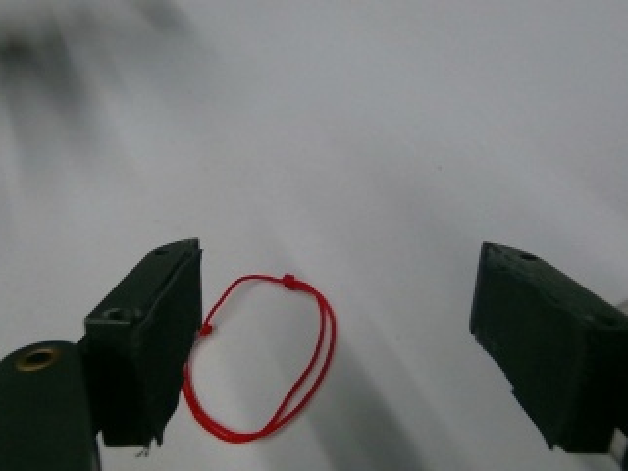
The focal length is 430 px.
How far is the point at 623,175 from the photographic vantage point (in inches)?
6.73

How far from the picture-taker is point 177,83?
23.8 cm

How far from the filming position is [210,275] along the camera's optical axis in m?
0.165

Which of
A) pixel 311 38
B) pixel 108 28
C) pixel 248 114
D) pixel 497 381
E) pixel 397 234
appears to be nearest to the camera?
pixel 497 381

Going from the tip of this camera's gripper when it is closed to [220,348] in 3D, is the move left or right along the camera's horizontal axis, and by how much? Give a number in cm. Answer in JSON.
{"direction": "left", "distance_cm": 3.7}

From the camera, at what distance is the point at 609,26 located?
22.1cm

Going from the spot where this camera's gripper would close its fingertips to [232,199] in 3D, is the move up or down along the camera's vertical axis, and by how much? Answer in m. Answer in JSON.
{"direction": "up", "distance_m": 0.022}

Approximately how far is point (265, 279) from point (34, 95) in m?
0.200

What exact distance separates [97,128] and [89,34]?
0.102 metres

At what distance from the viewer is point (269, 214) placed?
0.586 feet

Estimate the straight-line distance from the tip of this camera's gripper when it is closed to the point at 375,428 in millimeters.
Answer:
57

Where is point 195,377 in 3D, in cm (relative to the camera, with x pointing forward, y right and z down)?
(14.4, -4.1, 4.9)

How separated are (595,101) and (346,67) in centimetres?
11.7

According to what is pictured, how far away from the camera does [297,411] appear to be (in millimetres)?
134

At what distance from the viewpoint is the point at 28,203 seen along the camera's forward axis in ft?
0.653

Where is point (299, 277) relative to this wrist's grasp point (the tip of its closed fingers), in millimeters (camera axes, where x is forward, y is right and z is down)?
(48, -10, 9)

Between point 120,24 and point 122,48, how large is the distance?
30 mm

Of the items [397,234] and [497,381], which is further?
[397,234]

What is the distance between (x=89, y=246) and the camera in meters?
0.180

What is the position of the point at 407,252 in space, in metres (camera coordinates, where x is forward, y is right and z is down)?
(0.162, 0.035, 0.006)

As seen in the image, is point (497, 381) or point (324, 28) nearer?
point (497, 381)

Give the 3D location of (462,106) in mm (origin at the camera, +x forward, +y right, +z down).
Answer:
(201, 69, -60)

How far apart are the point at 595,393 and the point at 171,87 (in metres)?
0.235

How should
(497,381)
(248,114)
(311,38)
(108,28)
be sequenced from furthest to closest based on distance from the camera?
1. (108,28)
2. (311,38)
3. (248,114)
4. (497,381)

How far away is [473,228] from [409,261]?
0.029 meters

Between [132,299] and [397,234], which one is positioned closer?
[132,299]

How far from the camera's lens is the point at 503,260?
90 mm
